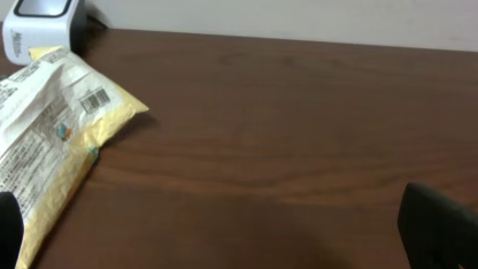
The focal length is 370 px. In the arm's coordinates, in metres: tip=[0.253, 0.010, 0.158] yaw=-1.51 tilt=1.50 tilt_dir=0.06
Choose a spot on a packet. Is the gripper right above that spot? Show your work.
Packet: pixel (17, 144)
Going straight down, the gripper lands: below the picture
Error right in the picture ~ -0.134 m
Error up in the picture ~ 0.151 m
Picture right, in the arm's axes = (cos(yaw), sin(yaw)) = (cos(-1.51), sin(-1.51)) = (0.061, -0.998)
Picture up, in the arm's axes = (-sin(yaw), cos(yaw)) = (0.998, 0.061)
Move = error right * picture right + error up * picture up = -0.134 * (0.061, -0.998) + 0.151 * (0.998, 0.061) = (0.143, 0.143) m
Target = tip + move = (0.253, 0.010) + (0.143, 0.143) = (0.396, 0.153) m
Length of the move = sqrt(0.143**2 + 0.143**2) = 0.202 m
Lined up (within 0.02 m)? 0.202 >= 0.02, so no
